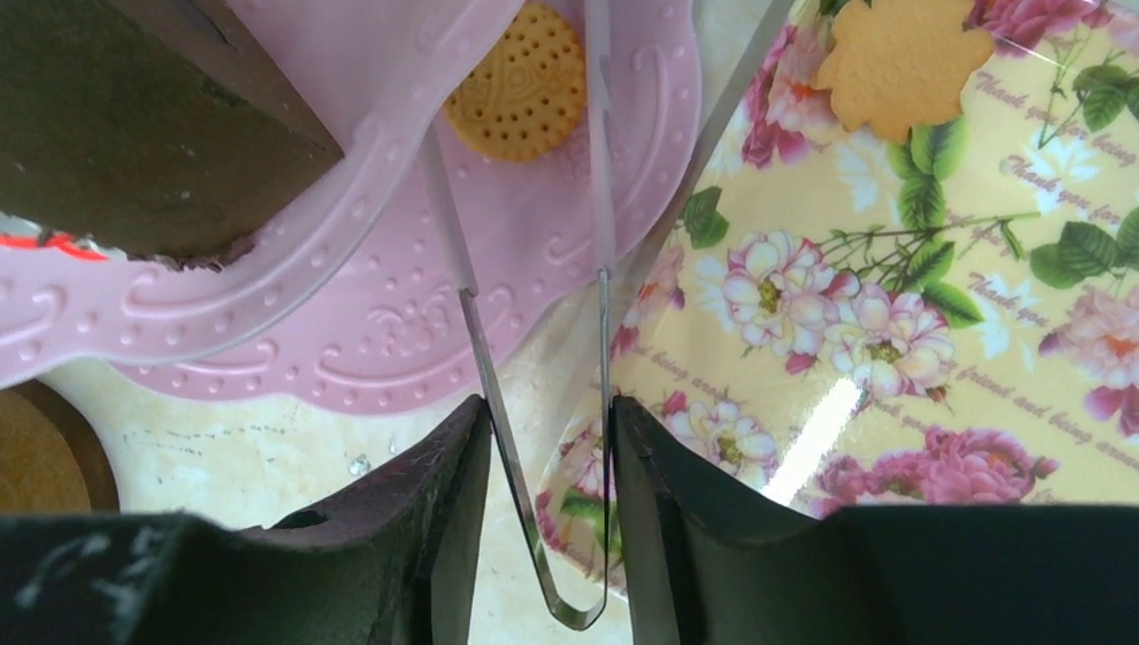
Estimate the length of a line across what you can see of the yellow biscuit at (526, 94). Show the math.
Real size ≈ 4.6 cm
Edges: (480, 152), (575, 34)
Size in the image = sqrt((575 - 480)^2 + (152 - 34)^2) = 151 px
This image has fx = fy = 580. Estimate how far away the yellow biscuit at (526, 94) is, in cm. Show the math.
Depth = focal length * real size / size in the image = 580 * 4.6 / 151 = 17.7 cm
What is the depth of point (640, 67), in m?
0.175
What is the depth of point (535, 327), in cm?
19.7
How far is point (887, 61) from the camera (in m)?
0.161
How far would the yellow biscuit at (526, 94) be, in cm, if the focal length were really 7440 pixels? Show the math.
Depth = focal length * real size / size in the image = 7440 * 4.6 / 151 = 226.6 cm
